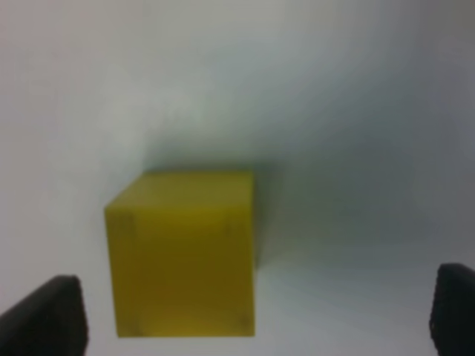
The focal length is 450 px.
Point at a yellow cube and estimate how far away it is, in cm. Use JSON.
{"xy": [182, 255], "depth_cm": 12.2}
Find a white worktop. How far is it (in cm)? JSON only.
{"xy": [334, 111], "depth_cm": 14.5}
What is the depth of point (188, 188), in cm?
13.8
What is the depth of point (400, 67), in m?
0.14
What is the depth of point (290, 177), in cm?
15.4
